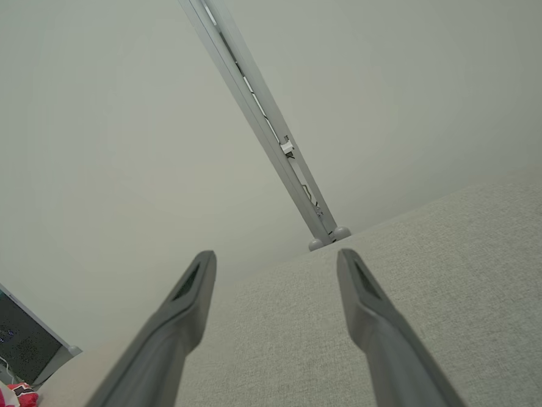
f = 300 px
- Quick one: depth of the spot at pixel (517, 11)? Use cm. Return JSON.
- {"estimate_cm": 55.3}
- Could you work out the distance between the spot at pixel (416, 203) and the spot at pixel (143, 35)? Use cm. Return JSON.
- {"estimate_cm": 69.6}
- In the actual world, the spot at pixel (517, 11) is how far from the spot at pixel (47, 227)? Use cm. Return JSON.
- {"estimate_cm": 118.5}
